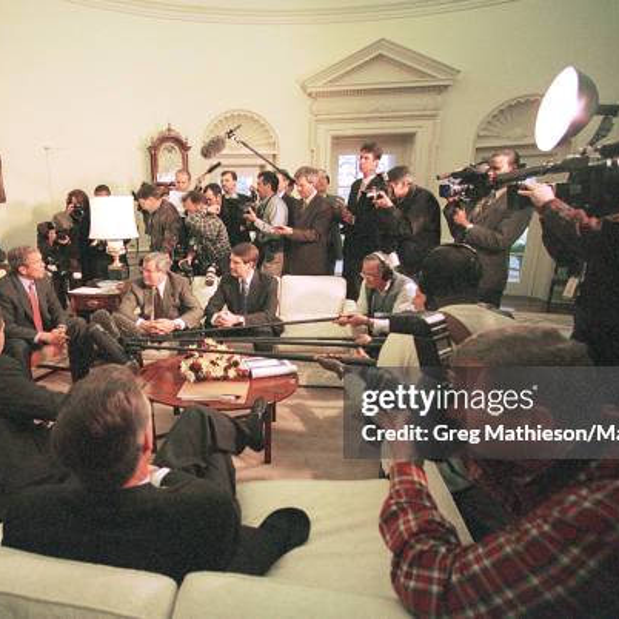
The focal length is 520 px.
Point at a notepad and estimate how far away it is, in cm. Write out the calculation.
Pixel: (214, 391)
Endpoints: (177, 391), (248, 390)
Span in pixels = sqrt((248 - 177)**2 + (391 - 390)**2) = 71 px
True span ~ 36.1 cm
Distance from the camera = focal length * true span / span in pixels = 520 * 36.1 / 71 = 264.4 cm
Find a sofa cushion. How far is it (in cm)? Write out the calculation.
Pixel: (331, 532)
Endpoints: (248, 482), (394, 593)
Span in pixels = sqrt((394 - 248)**2 + (593 - 482)**2) = 183 px
True span ~ 61.3 cm
Distance from the camera = focal length * true span / span in pixels = 520 * 61.3 / 183 = 174.2 cm
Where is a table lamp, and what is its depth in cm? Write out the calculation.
Pixel: (113, 227)
Endpoints: (110, 196), (117, 279)
Span in pixels = sqrt((117 - 110)**2 + (279 - 196)**2) = 83 px
True span ~ 68.4 cm
Distance from the camera = focal length * true span / span in pixels = 520 * 68.4 / 83 = 428.5 cm
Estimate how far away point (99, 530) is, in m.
1.377
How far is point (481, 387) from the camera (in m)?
1.231
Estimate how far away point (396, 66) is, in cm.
559.7
